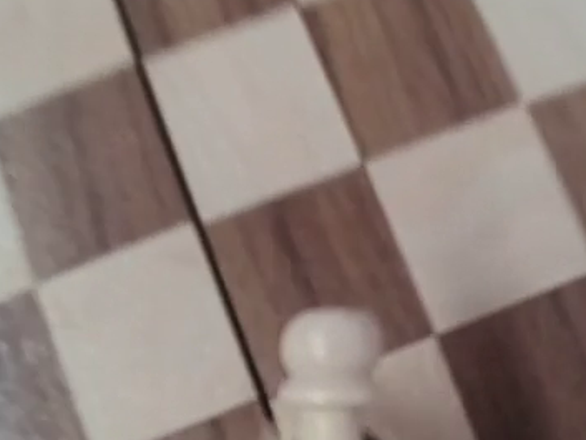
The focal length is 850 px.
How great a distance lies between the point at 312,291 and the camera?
13.5cm

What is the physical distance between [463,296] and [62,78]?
0.078m

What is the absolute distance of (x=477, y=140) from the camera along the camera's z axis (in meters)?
0.140

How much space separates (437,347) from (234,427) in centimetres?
3.5

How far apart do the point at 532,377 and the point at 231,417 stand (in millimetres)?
48

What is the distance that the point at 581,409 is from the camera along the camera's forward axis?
0.129 meters

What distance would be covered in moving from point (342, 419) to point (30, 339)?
0.070m

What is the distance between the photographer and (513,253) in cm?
13.5

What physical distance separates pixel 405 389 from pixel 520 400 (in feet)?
0.061

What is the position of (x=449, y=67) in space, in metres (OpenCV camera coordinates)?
(0.027, -0.026, 0.143)

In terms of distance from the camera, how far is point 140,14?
0.148m

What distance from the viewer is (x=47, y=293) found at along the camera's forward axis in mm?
137

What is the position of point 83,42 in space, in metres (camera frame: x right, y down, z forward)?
(-0.037, -0.031, 0.147)

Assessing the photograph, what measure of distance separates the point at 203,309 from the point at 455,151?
49 mm

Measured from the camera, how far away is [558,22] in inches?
5.67

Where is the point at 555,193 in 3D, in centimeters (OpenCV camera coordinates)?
(4.4, -0.5, 13.7)

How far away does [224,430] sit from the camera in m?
0.131

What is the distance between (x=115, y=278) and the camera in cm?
13.7
